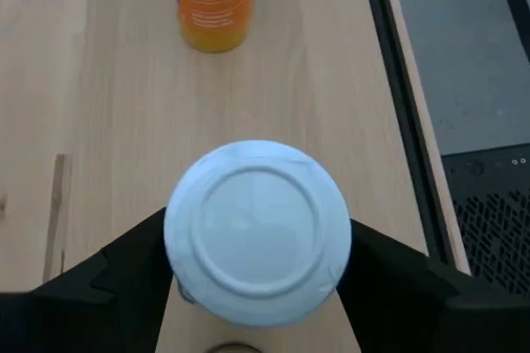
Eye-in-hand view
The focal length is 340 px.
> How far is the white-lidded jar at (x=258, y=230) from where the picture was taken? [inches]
About 3.1 in.
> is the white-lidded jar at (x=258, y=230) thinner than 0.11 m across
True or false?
True
